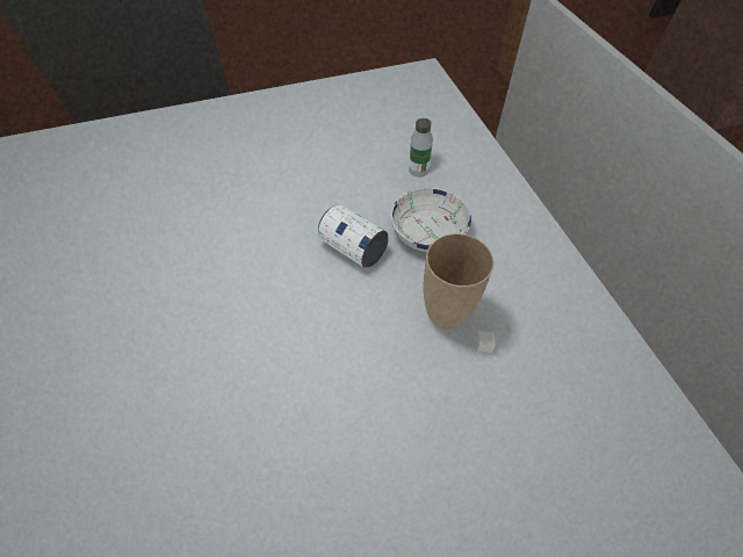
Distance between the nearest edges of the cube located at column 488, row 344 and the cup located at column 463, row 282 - 1.1 inches
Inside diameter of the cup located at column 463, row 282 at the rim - 3.6 inches
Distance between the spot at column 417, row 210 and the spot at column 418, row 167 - 4.2 inches
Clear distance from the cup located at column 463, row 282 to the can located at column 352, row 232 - 4.4 inches
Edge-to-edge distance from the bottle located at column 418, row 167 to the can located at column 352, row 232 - 7.5 inches
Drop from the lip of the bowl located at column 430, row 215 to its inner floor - 1.5 inches
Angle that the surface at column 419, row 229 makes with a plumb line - 90 degrees
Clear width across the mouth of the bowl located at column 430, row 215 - 5.5 inches
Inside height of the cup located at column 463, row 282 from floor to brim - 5.5 inches
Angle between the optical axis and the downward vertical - 35 degrees
